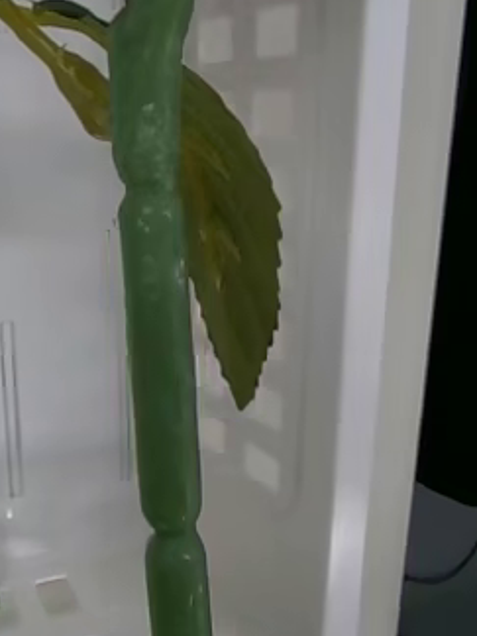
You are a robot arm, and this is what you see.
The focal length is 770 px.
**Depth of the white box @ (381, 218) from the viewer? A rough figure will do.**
Approximately 9 inches.

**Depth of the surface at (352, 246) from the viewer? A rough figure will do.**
Approximately 9 inches.

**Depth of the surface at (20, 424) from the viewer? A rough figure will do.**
Approximately 12 inches.

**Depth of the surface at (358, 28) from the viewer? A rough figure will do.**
Approximately 9 inches.

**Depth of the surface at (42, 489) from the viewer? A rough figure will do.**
Approximately 12 inches.

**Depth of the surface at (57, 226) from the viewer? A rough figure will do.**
Approximately 11 inches.

